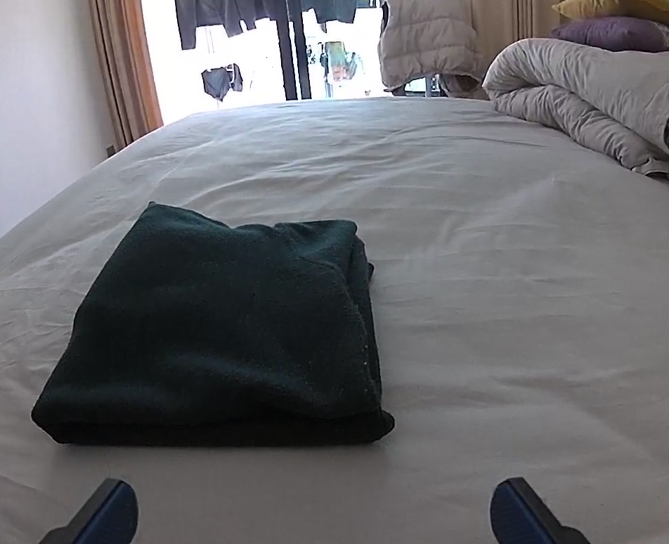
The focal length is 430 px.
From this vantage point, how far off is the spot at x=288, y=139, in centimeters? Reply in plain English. It's roughly 95.6 centimetres from the lens.
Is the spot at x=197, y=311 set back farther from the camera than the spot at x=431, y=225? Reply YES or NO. NO
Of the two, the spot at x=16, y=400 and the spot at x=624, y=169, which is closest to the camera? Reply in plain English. It's the spot at x=16, y=400.
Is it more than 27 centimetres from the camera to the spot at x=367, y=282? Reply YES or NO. YES
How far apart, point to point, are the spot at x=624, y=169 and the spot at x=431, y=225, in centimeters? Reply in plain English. The distance is about 64.7 centimetres.
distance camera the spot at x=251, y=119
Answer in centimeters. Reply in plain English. 127.8 centimetres from the camera.
